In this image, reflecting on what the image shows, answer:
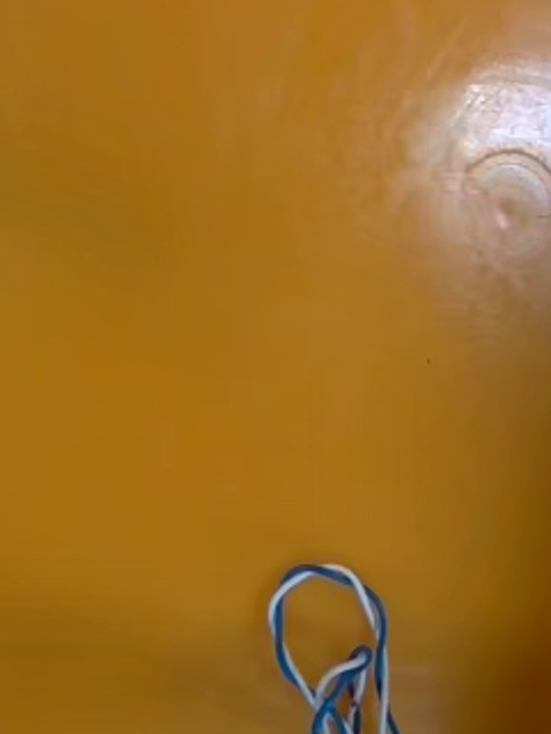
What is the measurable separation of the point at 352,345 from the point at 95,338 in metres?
0.040

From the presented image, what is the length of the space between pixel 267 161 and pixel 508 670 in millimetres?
97

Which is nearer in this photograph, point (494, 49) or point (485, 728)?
point (494, 49)

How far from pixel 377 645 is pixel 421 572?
0.015m

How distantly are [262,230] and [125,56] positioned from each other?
0.104ft

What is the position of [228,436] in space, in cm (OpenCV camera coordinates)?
(-0.7, 1.1, 14.2)

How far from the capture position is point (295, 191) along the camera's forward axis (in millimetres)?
136

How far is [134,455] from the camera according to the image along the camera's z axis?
140 millimetres

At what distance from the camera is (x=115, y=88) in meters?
0.128

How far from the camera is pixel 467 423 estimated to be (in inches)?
5.88

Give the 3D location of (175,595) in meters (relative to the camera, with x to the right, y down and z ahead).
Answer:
(-0.016, 0.037, 0.146)

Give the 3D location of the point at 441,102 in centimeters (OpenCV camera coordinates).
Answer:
(2.5, -4.0, 13.8)

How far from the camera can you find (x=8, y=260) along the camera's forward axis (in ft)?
0.426

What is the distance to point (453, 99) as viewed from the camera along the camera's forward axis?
0.453ft

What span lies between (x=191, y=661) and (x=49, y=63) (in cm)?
9.6

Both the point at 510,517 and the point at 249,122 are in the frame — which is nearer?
the point at 249,122

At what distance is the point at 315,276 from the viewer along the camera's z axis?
0.139 metres

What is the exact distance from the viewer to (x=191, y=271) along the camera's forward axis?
13.6 cm

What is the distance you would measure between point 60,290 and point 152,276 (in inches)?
0.54

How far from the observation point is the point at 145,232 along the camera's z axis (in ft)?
0.437

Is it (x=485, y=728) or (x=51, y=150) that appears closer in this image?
(x=51, y=150)
